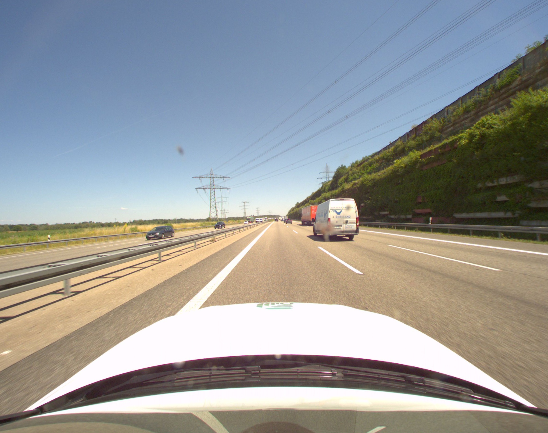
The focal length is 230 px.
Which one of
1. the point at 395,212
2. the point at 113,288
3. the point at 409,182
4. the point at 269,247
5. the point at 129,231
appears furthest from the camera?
the point at 129,231

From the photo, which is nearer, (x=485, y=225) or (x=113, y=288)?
(x=113, y=288)

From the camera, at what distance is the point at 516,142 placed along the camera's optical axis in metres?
15.9

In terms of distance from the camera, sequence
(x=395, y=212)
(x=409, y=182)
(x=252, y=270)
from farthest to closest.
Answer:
(x=395, y=212), (x=409, y=182), (x=252, y=270)

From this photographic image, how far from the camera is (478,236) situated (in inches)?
574

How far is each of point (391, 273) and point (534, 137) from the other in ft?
57.7

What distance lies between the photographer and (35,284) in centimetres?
395

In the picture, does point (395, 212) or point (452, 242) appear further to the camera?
point (395, 212)

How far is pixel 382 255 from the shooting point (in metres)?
8.81

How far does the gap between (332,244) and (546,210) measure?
14075 mm

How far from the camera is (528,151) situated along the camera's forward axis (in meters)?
15.0

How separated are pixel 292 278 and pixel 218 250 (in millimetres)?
6565

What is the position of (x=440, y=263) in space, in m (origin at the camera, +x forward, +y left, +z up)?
(7.24, -5.27, -1.48)

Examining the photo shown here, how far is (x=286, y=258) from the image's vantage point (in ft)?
28.3

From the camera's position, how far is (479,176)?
61.6ft

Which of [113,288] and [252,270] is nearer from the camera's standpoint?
[113,288]

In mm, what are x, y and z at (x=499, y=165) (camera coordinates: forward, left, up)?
(17234, -17025, 3815)

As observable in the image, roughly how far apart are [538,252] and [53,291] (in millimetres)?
15951

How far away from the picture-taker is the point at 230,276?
6.08 meters

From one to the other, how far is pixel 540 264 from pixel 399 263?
3.80 meters

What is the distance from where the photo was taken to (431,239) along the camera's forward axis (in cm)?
1420

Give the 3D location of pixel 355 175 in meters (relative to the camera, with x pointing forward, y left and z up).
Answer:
(65.29, -23.34, 11.58)

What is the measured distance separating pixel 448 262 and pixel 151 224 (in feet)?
182
